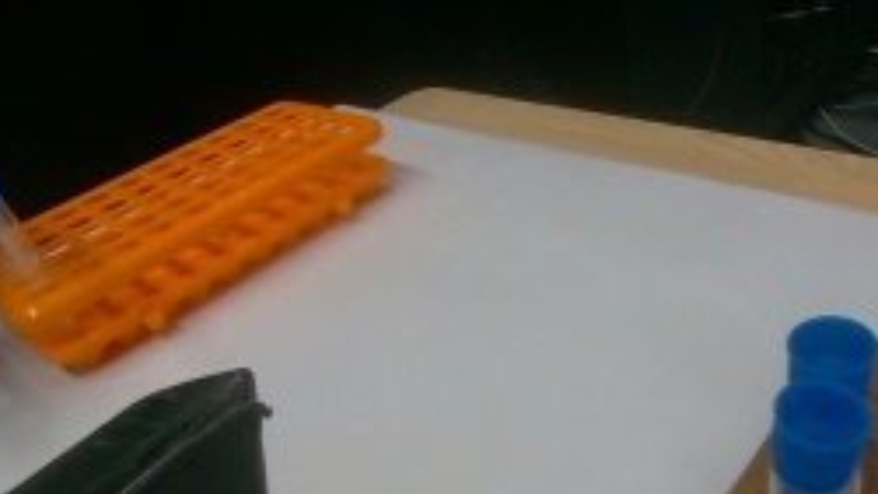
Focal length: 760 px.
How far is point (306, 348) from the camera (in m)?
0.392
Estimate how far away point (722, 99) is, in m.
1.592
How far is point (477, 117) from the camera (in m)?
0.645
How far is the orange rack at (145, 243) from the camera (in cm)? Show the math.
True size ≈ 23.0 cm
Edge pixels: (2, 322), (374, 141)
Apparent size = √((374 − 2)² + (322 − 141)²) = 414 px
Distance from the camera = focal length × true size ÷ apparent size = 760 × 23.0 ÷ 414 = 42.2 cm
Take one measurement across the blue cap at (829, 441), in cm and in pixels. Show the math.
True size ≈ 1.4 cm
Edge pixels: (774, 441), (865, 441)
Apparent size = 865 − 774 = 91 px
